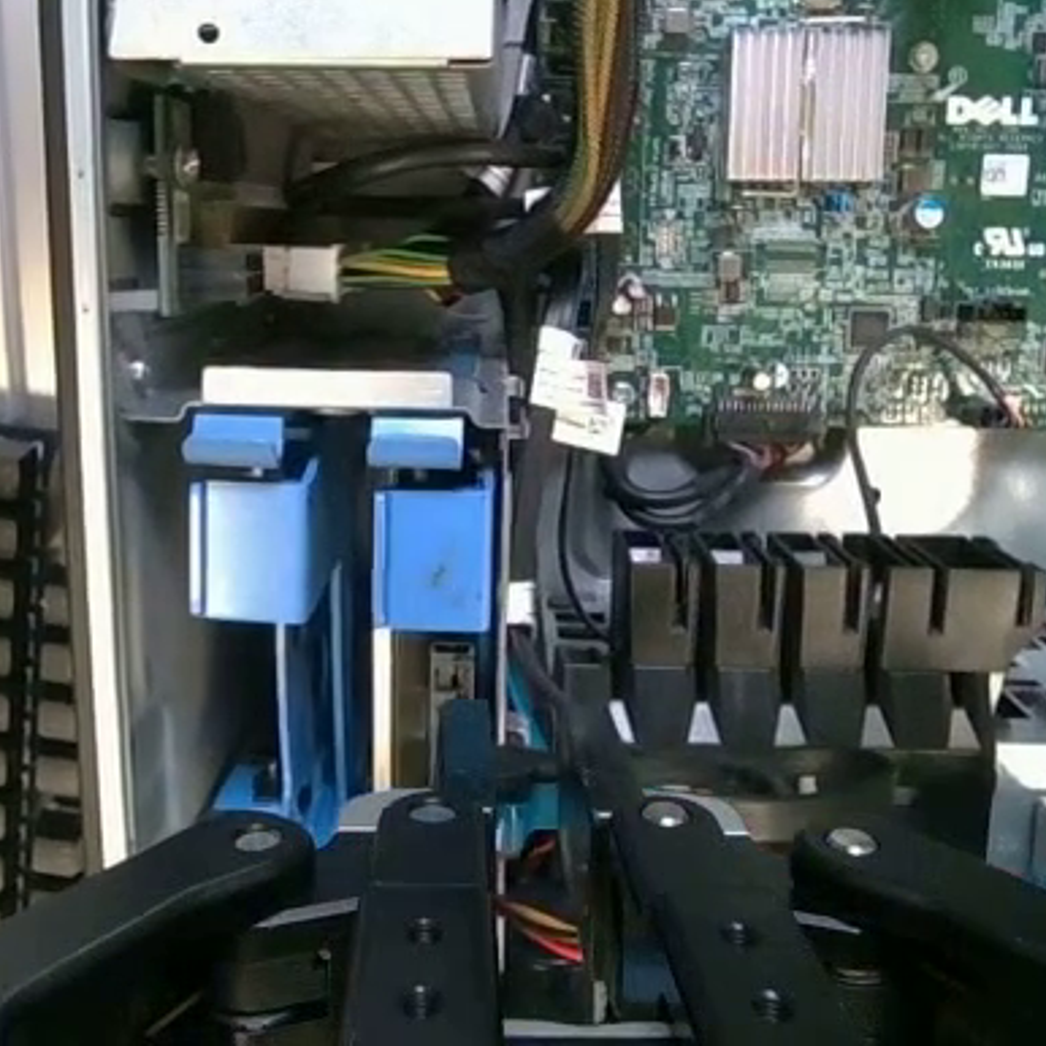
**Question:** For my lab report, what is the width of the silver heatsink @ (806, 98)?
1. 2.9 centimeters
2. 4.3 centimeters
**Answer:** 2. 4.3 centimeters

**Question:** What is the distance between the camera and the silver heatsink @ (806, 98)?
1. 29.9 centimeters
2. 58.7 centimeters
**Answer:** 1. 29.9 centimeters

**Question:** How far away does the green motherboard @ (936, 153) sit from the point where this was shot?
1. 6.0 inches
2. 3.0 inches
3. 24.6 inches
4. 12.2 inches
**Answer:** 4. 12.2 inches

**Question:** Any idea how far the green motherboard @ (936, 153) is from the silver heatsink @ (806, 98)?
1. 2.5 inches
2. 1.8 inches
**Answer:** 2. 1.8 inches

